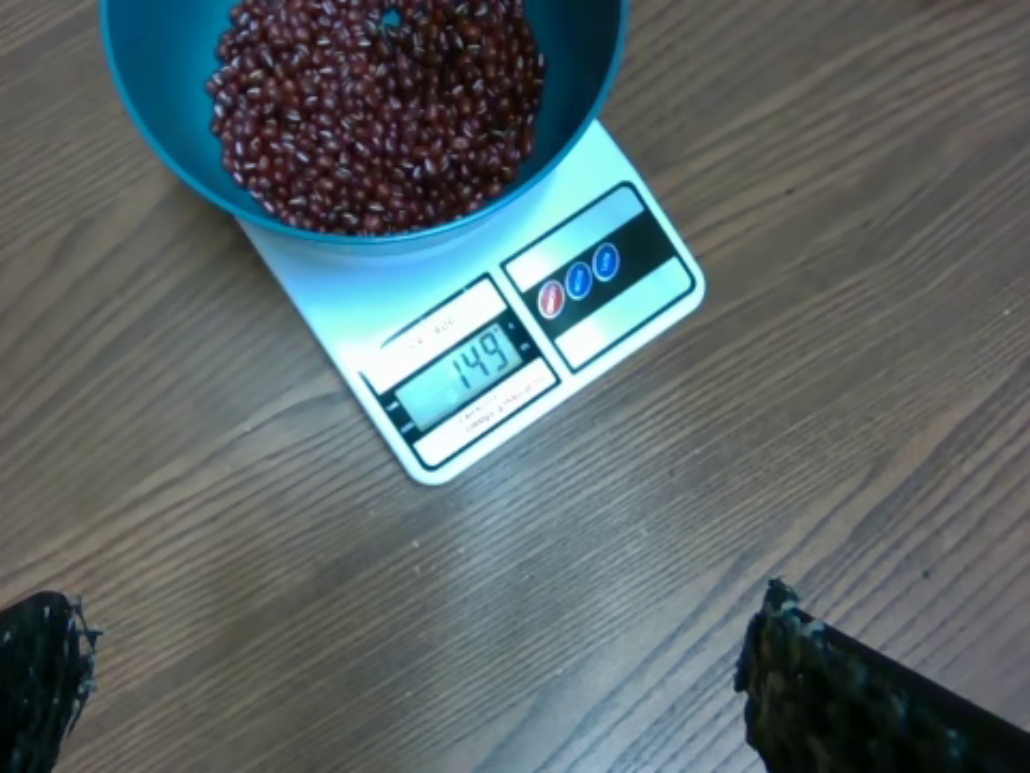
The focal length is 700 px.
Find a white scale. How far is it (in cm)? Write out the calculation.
Location: (473, 325)
Endpoints: (334, 360), (628, 163)
Size in pixels = √((628 - 334)² + (360 - 163)²) = 354 px
True size ≈ 15.1 cm
Distance = focal length · true size / size in pixels = 700 · 15.1 / 354 = 29.9 cm
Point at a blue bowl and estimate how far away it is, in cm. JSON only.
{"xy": [164, 33], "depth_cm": 24.6}
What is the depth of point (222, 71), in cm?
26.9
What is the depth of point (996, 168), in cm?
32.2
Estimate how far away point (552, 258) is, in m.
0.293
